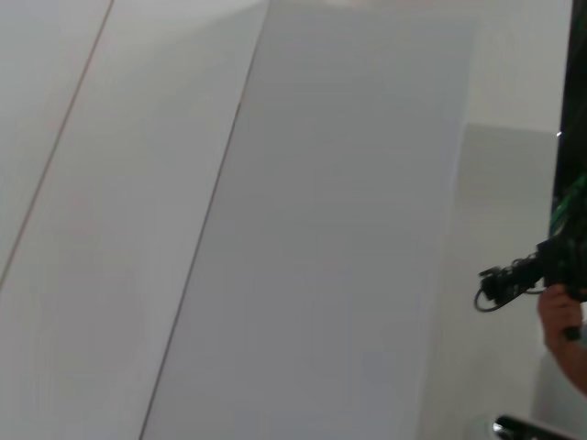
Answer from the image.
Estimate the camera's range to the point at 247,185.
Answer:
93.8 centimetres
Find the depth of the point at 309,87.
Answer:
98.1 centimetres
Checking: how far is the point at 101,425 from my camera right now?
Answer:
72.0 centimetres
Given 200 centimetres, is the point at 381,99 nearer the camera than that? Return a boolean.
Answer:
True
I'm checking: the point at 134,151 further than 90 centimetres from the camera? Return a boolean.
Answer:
False
